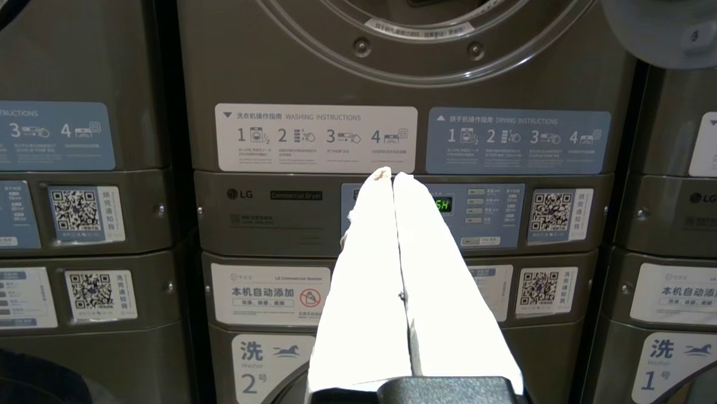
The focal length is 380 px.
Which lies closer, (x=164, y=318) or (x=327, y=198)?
(x=327, y=198)

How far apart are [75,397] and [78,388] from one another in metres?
0.016

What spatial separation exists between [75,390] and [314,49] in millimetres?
689

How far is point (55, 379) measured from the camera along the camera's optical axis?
2.096 feet

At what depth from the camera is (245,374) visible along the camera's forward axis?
647 mm

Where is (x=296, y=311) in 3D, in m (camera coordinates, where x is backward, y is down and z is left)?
(-0.616, 0.175, 0.099)

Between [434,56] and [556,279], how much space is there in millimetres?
411

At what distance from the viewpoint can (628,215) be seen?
0.637 metres

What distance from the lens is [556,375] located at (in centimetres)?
69.5

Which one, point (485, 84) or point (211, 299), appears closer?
point (485, 84)

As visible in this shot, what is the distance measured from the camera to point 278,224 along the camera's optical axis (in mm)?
579

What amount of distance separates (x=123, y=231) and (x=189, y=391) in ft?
1.050

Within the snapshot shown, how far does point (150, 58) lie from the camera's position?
21.63 inches

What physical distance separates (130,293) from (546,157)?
68.0cm

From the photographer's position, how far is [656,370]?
66.9 cm

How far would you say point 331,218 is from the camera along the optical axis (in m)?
0.578

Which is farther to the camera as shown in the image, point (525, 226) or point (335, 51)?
point (525, 226)

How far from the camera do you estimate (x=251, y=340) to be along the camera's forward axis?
630mm

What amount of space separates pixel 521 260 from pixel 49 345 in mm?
775

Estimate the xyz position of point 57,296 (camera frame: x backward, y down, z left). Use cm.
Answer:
(-59.2, 14.7, 46.9)

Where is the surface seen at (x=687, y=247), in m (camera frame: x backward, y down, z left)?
(-0.613, 0.073, -0.528)
